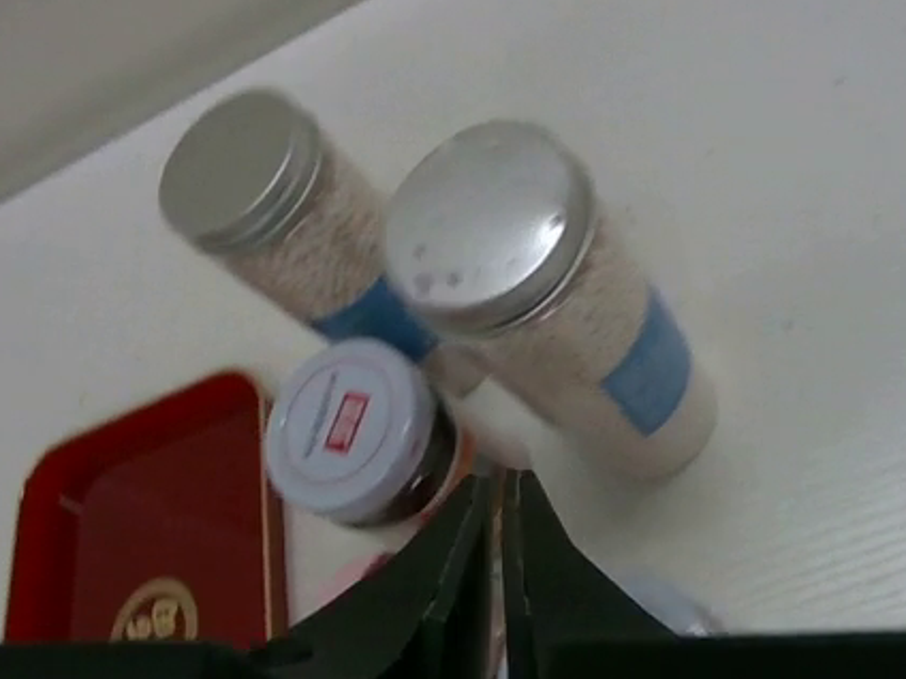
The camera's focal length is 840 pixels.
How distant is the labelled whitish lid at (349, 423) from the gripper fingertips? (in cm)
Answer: 13.9
